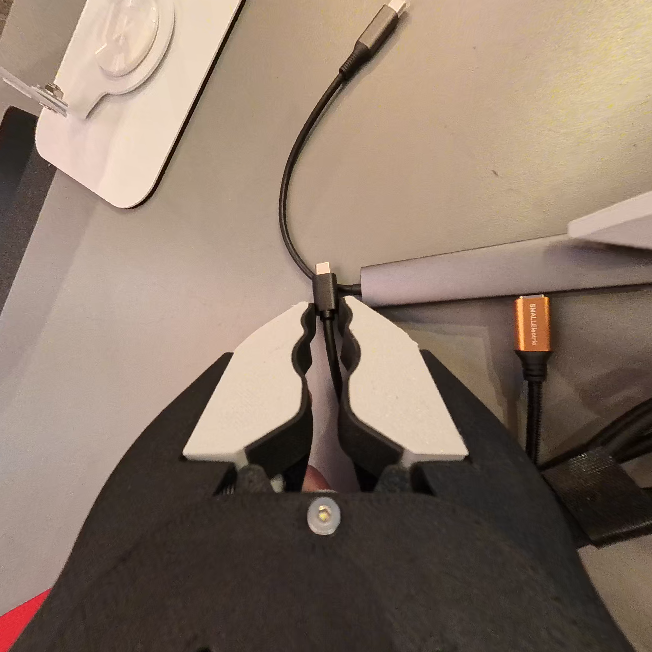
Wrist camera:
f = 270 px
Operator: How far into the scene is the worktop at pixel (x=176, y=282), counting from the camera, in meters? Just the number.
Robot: 0.185
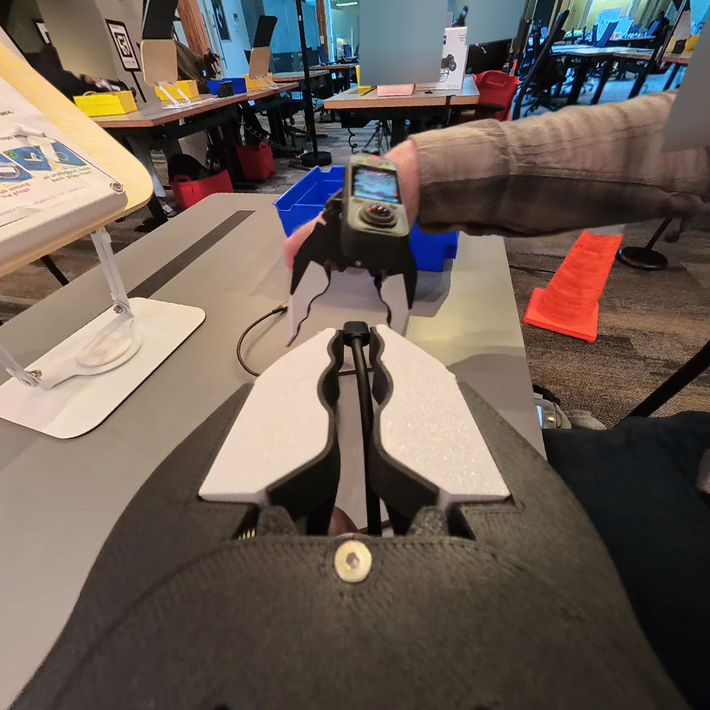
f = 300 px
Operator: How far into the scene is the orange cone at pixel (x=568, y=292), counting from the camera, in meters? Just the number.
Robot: 1.302
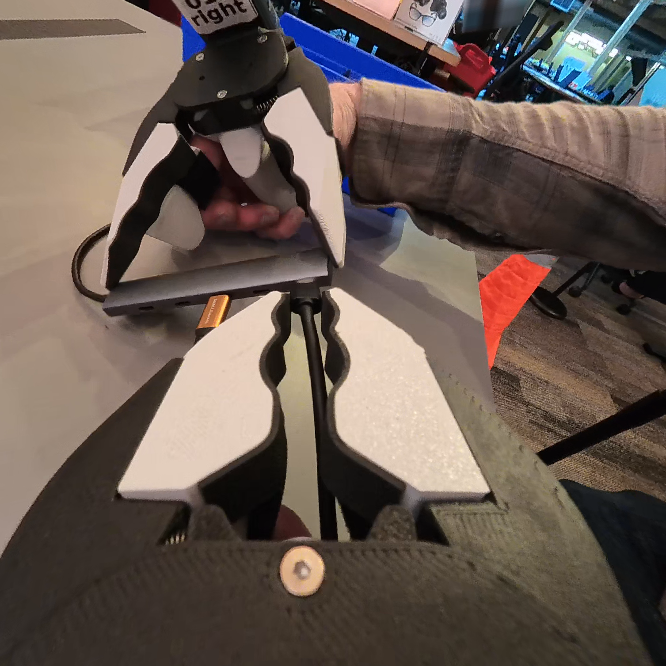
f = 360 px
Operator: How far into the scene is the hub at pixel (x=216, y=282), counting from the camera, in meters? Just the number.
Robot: 0.165
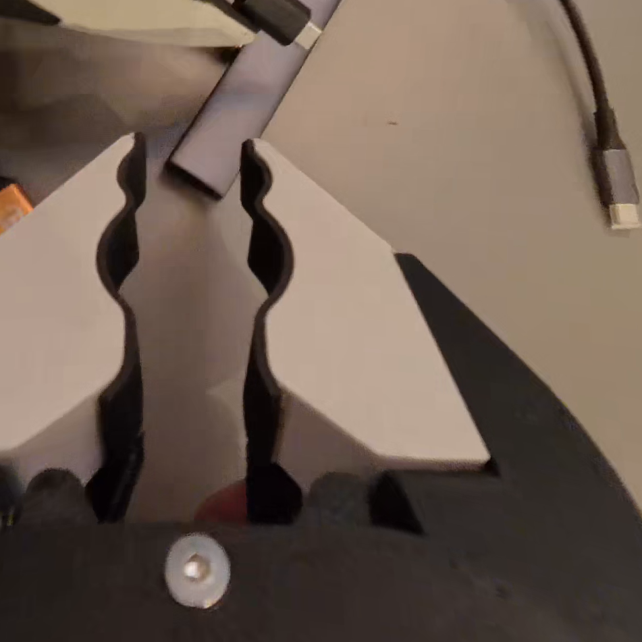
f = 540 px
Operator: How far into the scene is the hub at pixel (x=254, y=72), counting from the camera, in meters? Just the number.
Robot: 0.166
